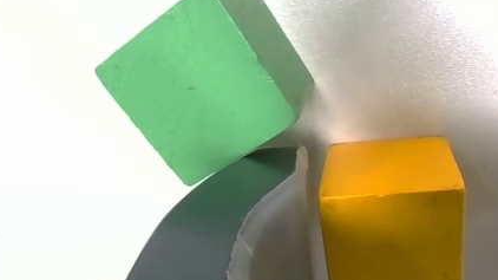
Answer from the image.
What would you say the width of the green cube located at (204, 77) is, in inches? 2.1 inches.
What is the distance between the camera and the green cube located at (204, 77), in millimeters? 117 millimeters.
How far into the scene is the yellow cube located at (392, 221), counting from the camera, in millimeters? 123 millimeters.
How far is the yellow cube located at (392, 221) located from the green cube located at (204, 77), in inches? 2.4 inches.
